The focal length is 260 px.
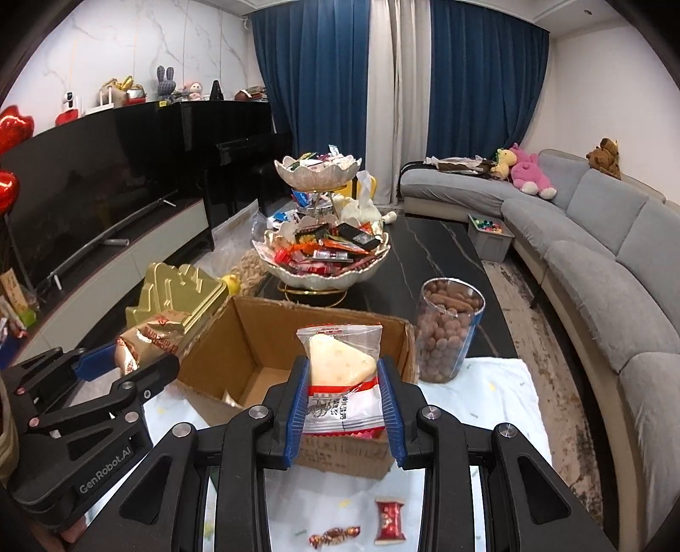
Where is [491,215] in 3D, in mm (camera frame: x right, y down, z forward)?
(1045, -546, 1598)

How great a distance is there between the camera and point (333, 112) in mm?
2036

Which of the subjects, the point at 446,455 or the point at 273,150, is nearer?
the point at 446,455

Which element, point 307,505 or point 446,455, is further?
point 307,505

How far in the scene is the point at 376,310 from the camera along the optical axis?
0.542 meters

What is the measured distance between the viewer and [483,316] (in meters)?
0.521

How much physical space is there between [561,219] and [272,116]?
2758 mm

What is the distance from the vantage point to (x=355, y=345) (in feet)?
0.403

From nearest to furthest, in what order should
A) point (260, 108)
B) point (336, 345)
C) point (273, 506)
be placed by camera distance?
point (336, 345)
point (273, 506)
point (260, 108)

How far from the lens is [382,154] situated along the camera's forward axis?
2.190m

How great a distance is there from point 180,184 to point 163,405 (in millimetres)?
1730

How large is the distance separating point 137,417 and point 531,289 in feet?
5.516

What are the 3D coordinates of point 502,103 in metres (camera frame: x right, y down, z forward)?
(1.504, -1.789, 1.648)

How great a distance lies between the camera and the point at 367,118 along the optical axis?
2018 millimetres

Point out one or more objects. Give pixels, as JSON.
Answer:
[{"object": "clear cheese-wedge packet", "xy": [342, 374]}]

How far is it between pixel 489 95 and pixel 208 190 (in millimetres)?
2608

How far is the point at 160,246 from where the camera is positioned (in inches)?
46.72

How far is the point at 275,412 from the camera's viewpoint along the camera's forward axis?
0.247ft
